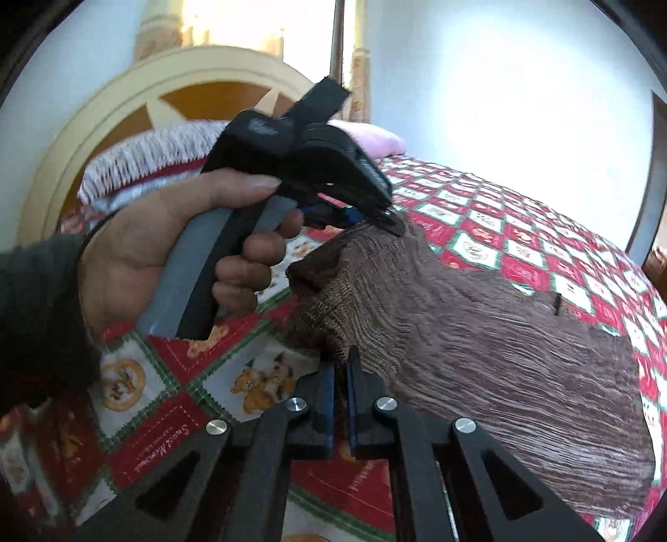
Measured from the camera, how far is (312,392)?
89 mm

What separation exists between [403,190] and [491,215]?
0.767 feet

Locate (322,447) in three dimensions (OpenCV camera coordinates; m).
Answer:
(-0.004, 0.049, 0.067)

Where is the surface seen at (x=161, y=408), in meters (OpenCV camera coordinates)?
(-0.126, 0.088, 0.138)

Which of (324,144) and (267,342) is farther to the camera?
(267,342)

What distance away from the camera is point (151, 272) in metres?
0.107

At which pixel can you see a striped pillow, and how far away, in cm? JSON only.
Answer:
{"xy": [158, 154], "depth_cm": 45.1}

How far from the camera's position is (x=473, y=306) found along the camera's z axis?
24.0 centimetres

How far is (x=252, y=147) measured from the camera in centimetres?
11.0

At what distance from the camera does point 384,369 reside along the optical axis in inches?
6.86

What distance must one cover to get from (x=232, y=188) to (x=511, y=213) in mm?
744

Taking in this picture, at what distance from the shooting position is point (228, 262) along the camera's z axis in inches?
4.89

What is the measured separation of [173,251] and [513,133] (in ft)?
7.056

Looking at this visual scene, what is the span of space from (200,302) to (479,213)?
2.017ft

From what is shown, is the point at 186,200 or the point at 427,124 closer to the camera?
the point at 186,200

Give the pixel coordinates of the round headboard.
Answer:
(124, 96)

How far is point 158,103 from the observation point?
1.960 feet

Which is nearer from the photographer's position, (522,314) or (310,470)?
(310,470)

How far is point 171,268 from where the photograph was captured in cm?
11.0
